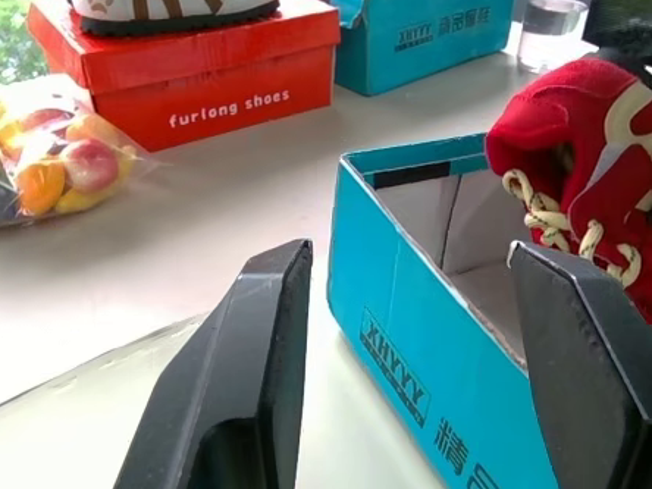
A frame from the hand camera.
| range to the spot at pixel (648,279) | 17.6 cm |
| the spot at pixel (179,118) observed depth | 41.2 cm |
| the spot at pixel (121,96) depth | 37.8 cm |
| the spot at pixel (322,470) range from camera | 22.1 cm |
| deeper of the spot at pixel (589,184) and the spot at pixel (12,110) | The spot at pixel (12,110) |
